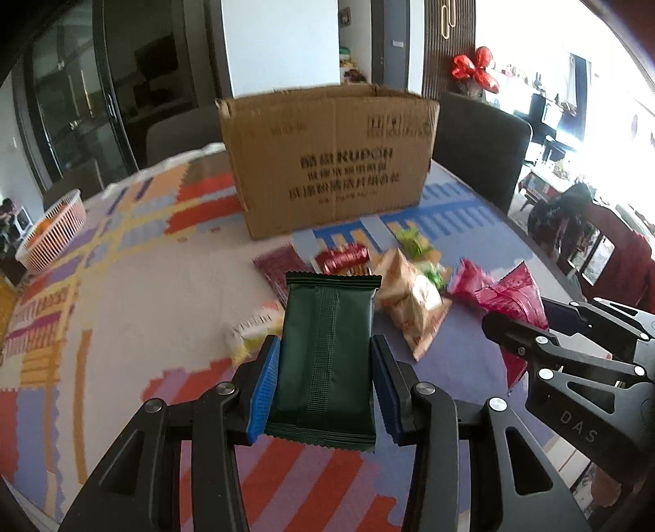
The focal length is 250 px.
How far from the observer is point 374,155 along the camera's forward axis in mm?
245

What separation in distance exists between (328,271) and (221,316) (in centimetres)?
11.2

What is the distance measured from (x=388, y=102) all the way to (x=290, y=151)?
0.11 meters

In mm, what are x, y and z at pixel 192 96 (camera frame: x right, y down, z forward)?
(-832, -1145, 1109)

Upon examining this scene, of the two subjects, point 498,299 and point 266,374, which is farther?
point 498,299

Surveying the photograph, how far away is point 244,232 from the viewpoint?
0.998 feet

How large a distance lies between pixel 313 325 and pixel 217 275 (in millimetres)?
180

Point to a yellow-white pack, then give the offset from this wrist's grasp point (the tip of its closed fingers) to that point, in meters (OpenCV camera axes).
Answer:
[251,331], offset (-0.055, 0.006, 0.052)

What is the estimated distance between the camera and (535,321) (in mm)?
117

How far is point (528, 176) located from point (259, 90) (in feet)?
6.71

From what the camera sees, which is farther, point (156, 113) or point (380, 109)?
point (156, 113)

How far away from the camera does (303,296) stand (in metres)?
0.13

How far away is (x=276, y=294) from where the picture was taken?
234 mm

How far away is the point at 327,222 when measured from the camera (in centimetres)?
30.2

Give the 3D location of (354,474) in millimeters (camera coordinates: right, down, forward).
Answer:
(21, 135, 134)

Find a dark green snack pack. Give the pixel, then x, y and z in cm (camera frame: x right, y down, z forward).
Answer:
[328, 352], at (0.2, 3.4, 11.2)

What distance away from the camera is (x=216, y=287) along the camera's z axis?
0.25 metres

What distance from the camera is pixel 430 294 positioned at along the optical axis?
0.630 ft

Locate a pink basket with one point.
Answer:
(51, 231)

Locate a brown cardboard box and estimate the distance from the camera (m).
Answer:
(328, 164), 0.239 m

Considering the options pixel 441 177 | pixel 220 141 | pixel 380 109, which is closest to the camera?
pixel 380 109
